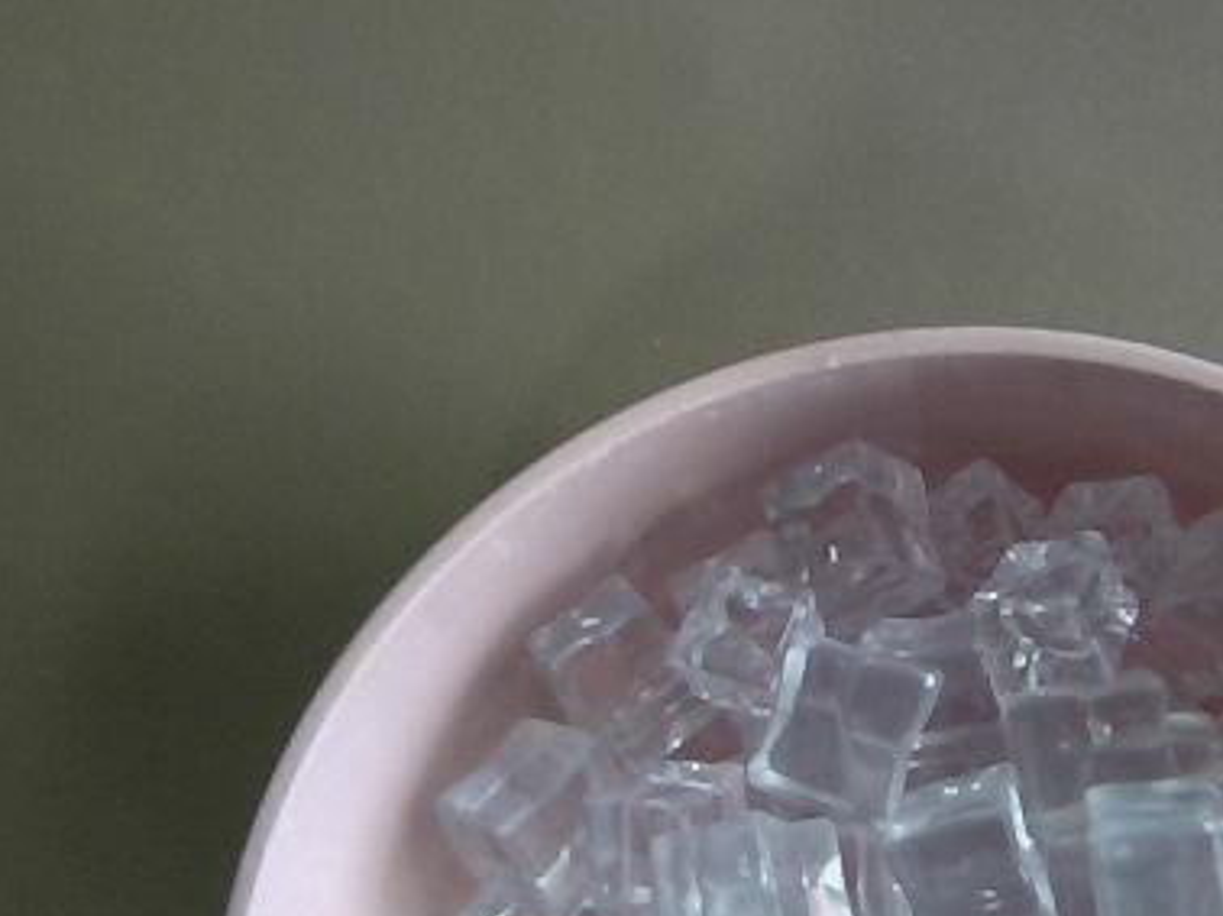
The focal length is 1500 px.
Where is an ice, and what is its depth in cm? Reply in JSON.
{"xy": [849, 509], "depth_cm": 24.1}
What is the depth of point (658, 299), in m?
0.290
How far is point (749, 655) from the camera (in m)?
0.232
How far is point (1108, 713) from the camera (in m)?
0.232
